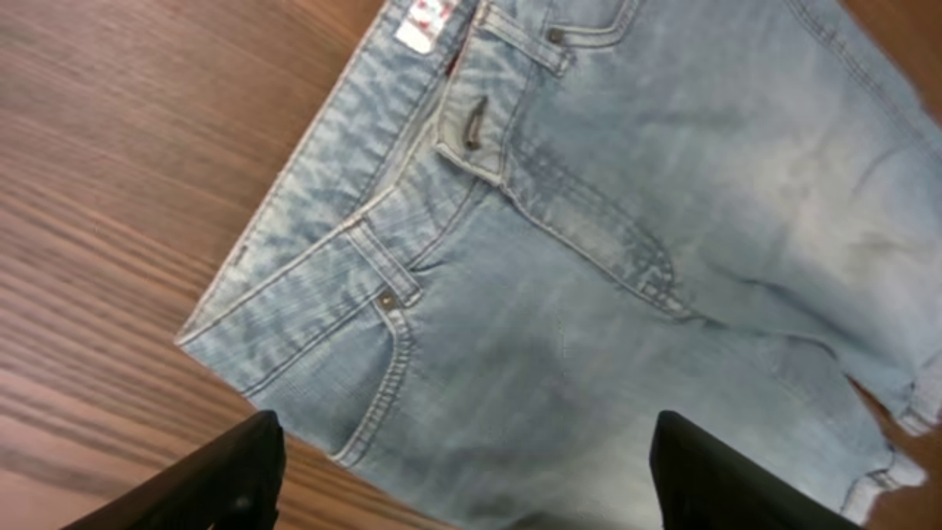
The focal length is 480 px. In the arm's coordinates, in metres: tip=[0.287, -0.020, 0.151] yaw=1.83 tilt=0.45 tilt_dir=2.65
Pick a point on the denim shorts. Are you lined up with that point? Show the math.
Denim shorts: at (593, 230)
Going straight down, the gripper lands at: (371, 290)
Offset right in the picture: about 0.132 m
Offset up in the picture: about 0.029 m
Picture right, in the arm's axes = (cos(yaw), sin(yaw)) = (cos(1.83), sin(1.83)) = (-0.256, 0.967)
Picture up, in the arm's axes = (-sin(yaw), cos(yaw)) = (-0.967, -0.256)
Move = offset right * picture right + offset up * picture up = 0.132 * (-0.256, 0.967) + 0.029 * (-0.967, -0.256) = (-0.062, 0.120) m
New position = tip + move = (0.287, -0.020) + (-0.062, 0.120) = (0.225, 0.100) m
Length of the move = sqrt((-0.062)^2 + 0.120^2) = 0.135 m
Lined up (within 0.02 m)? 0.135 >= 0.02, so no
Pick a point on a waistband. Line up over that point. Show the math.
Waistband: at (331, 242)
Going straight down, the gripper lands at: (371, 290)
Offset right in the picture: about -0.020 m
Offset up in the picture: about 0.025 m
Picture right, in the arm's axes = (cos(yaw), sin(yaw)) = (cos(1.83), sin(1.83)) = (-0.256, 0.967)
Picture up, in the arm's axes = (-sin(yaw), cos(yaw)) = (-0.967, -0.256)
Move = offset right * picture right + offset up * picture up = -0.020 * (-0.256, 0.967) + 0.025 * (-0.967, -0.256) = (-0.019, -0.026) m
New position = tip + move = (0.287, -0.020) + (-0.019, -0.026) = (0.268, -0.046) m
Length of the move = sqrt((-0.019)^2 + (-0.026)^2) = 0.032 m
Lined up before moving (within 0.02 m)? 0.032 >= 0.02, so no
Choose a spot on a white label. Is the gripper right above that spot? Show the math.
White label: at (427, 30)
Going straight down, the gripper lands at: (371, 290)
Offset right in the picture: about 0.029 m
Offset up in the picture: about 0.132 m
Picture right, in the arm's axes = (cos(yaw), sin(yaw)) = (cos(1.83), sin(1.83)) = (-0.256, 0.967)
Picture up, in the arm's axes = (-sin(yaw), cos(yaw)) = (-0.967, -0.256)
Move = offset right * picture right + offset up * picture up = 0.029 * (-0.256, 0.967) + 0.132 * (-0.967, -0.256) = (-0.135, -0.006) m
New position = tip + move = (0.287, -0.020) + (-0.135, -0.006) = (0.152, -0.026) m
Length of the move = sqrt((-0.135)^2 + (-0.006)^2) = 0.135 m
Lined up (within 0.02 m)? 0.135 >= 0.02, so no
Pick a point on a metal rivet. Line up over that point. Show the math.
Metal rivet: at (554, 34)
Going straight down, the gripper lands at: (371, 290)
Offset right in the picture: about 0.101 m
Offset up in the picture: about 0.138 m
Picture right, in the arm's axes = (cos(yaw), sin(yaw)) = (cos(1.83), sin(1.83)) = (-0.256, 0.967)
Picture up, in the arm's axes = (-sin(yaw), cos(yaw)) = (-0.967, -0.256)
Move = offset right * picture right + offset up * picture up = 0.101 * (-0.256, 0.967) + 0.138 * (-0.967, -0.256) = (-0.159, 0.062) m
New position = tip + move = (0.287, -0.020) + (-0.159, 0.062) = (0.128, 0.042) m
Length of the move = sqrt((-0.159)^2 + 0.062^2) = 0.171 m
Lined up before moving (within 0.02 m)? 0.171 >= 0.02, so no
